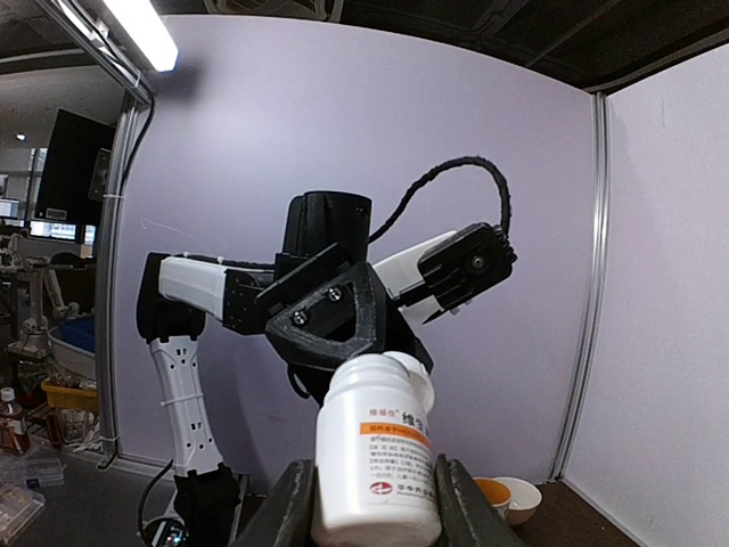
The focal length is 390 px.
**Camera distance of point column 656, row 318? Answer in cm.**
61 cm.

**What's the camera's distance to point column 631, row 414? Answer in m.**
0.63 m.

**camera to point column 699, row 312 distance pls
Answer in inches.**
20 in.

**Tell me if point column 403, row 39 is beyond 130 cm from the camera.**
Nope.

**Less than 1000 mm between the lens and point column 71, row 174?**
Yep.

